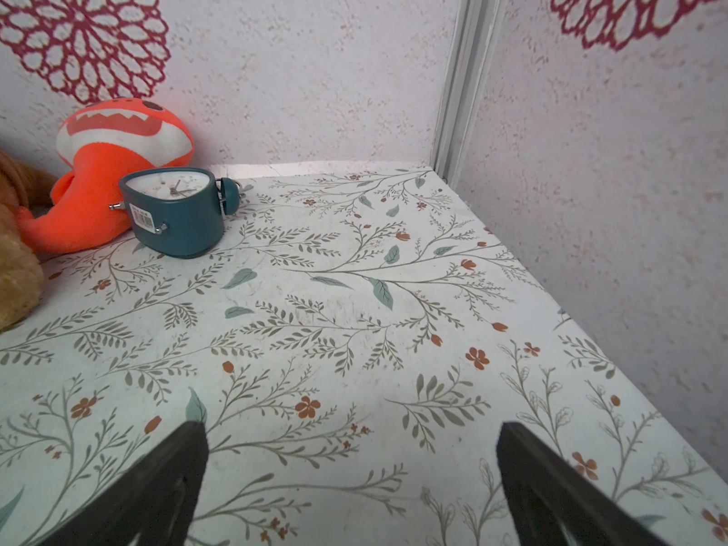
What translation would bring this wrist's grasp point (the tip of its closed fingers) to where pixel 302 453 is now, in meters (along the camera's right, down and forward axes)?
(-0.033, 0.050, 0.084)

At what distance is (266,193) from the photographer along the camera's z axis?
39.9 centimetres

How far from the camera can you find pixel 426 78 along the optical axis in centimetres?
45.2

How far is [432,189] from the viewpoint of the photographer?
43.6cm

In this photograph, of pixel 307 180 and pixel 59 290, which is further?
pixel 307 180

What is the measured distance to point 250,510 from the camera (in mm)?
159

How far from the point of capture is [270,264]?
0.300m

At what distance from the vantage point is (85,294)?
0.834 feet

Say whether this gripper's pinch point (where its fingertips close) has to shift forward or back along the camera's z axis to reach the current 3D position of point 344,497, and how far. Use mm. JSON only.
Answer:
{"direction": "forward", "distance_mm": 71}

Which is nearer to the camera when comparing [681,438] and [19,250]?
[681,438]

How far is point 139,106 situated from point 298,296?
0.285 m

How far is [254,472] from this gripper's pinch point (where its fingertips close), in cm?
11.0

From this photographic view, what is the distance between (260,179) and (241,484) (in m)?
0.362

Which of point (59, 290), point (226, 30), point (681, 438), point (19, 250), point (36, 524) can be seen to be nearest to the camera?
point (36, 524)

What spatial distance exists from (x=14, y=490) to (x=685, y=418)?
439 millimetres

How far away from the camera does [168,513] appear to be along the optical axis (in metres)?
0.076

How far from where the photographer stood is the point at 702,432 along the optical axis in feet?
0.774

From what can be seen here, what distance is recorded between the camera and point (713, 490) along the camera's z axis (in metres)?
0.184

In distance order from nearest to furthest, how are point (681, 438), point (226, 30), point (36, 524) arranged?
point (36, 524) → point (681, 438) → point (226, 30)

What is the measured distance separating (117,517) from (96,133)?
1.214ft

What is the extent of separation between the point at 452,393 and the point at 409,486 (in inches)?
2.53

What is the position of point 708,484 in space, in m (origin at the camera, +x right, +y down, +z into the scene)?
(0.200, 0.114, 0.186)

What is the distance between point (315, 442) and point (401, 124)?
1.457ft

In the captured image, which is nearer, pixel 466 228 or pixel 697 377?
pixel 697 377

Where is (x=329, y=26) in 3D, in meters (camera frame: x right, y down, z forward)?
(-0.044, -0.296, 0.384)

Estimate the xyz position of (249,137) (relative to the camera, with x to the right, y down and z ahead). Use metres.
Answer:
(-0.169, -0.186, 0.441)

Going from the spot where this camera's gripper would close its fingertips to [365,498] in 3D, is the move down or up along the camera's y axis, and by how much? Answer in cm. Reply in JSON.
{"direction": "down", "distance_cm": 6.5}
